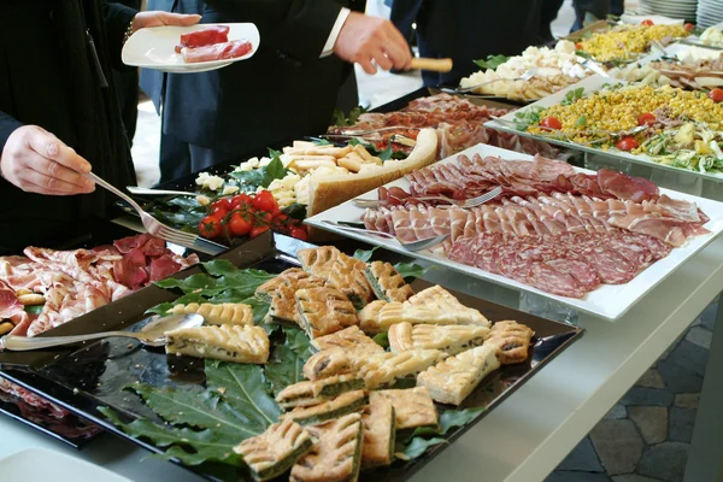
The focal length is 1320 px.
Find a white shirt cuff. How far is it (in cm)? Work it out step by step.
Pixel: (335, 33)
Edge pixels: (323, 57), (346, 9)
Apparent size = √((346 - 323)² + (57 - 9)²) = 53 px
Actual size ≈ 7.3 cm
Depth = focal length · actual size / apparent size = 1320 · 7.3 / 53 = 181.8 cm
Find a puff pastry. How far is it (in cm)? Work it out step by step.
Pixel: (221, 342)
Edge pixels: (166, 340), (268, 345)
Apparent size = √((268 - 166)² + (345 - 340)²) = 102 px
Actual size ≈ 9.7 cm
Depth = focal length · actual size / apparent size = 1320 · 9.7 / 102 = 125.5 cm
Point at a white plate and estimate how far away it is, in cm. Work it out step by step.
Pixel: (166, 42)
Edge pixels: (122, 53), (260, 40)
Apparent size = √((260 - 122)² + (53 - 40)²) = 139 px
Actual size ≈ 17.7 cm
Depth = focal length · actual size / apparent size = 1320 · 17.7 / 139 = 168.1 cm
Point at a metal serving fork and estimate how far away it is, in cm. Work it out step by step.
Pixel: (445, 199)
Edge pixels: (354, 204), (501, 193)
Apparent size = √((501 - 354)² + (204 - 193)²) = 147 px
Actual size ≈ 17.7 cm
Depth = focal length · actual size / apparent size = 1320 · 17.7 / 147 = 158.9 cm
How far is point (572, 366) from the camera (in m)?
1.33
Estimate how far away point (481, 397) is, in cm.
121.8
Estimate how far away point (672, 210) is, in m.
1.55
